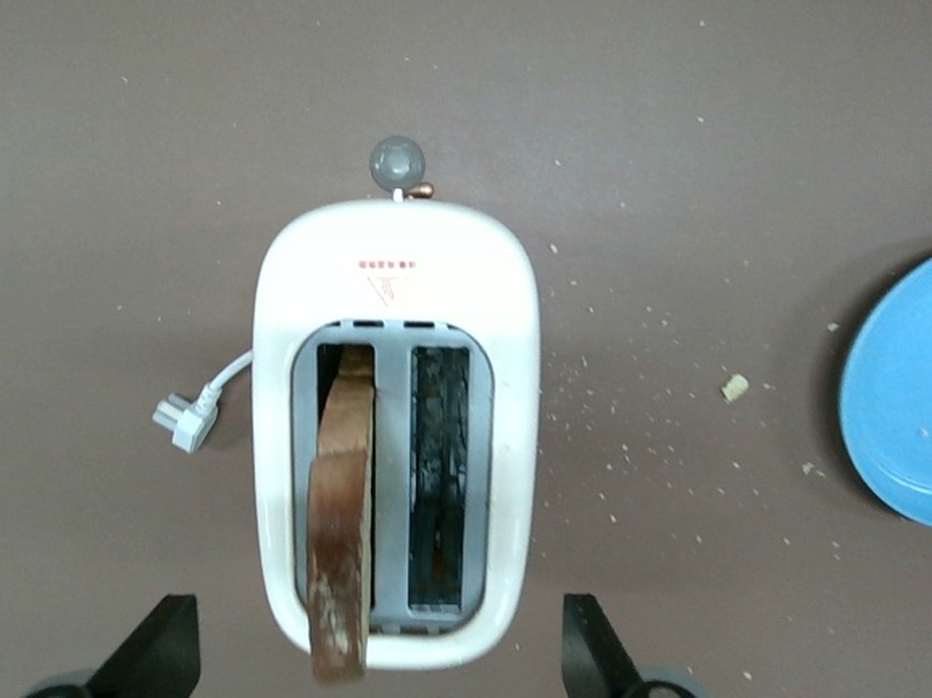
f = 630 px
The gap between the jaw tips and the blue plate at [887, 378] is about 16.2 in.
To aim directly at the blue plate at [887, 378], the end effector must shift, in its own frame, up.
